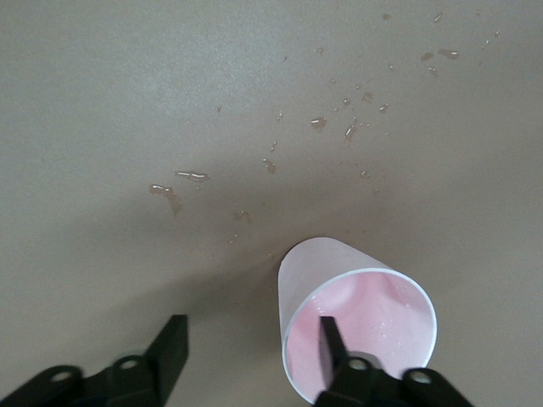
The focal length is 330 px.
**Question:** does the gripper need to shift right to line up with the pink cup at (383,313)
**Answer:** yep

